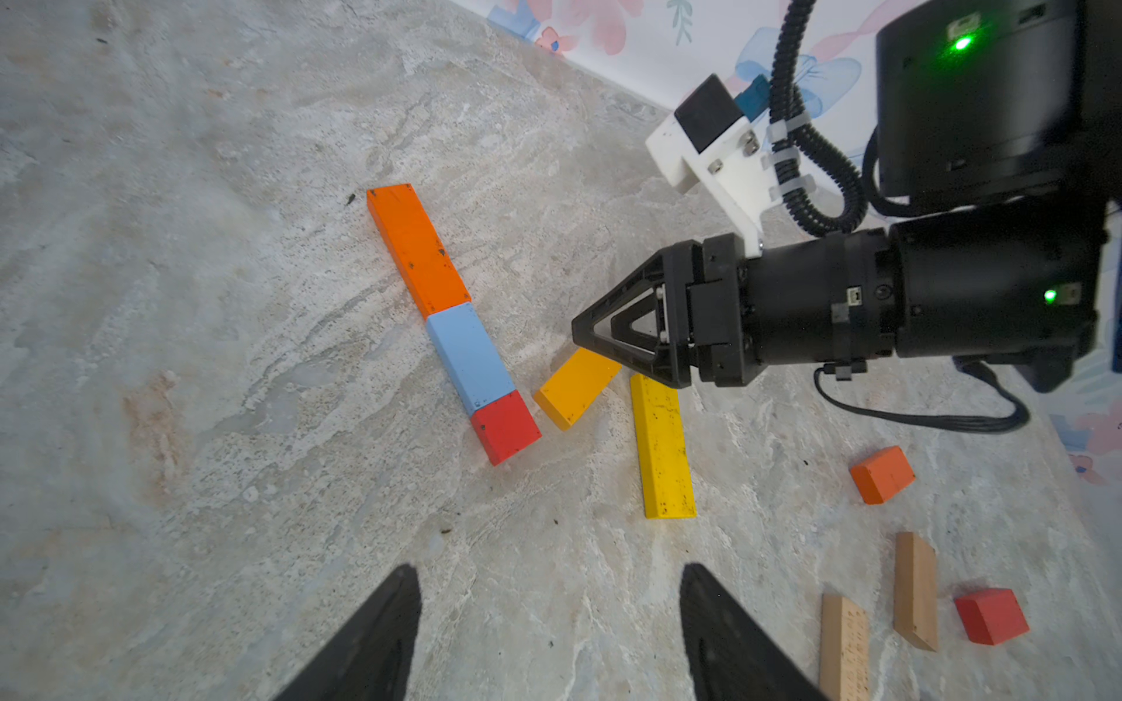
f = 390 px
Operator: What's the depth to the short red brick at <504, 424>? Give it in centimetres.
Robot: It's roughly 22.2cm from the lens.
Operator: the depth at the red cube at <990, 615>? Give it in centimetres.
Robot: Somewhere near 31.6cm.
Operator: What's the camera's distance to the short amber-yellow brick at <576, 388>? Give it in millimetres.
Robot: Maybe 248mm.
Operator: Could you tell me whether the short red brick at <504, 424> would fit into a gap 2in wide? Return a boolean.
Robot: True
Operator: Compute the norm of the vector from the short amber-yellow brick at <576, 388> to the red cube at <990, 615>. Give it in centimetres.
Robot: ~38.9cm
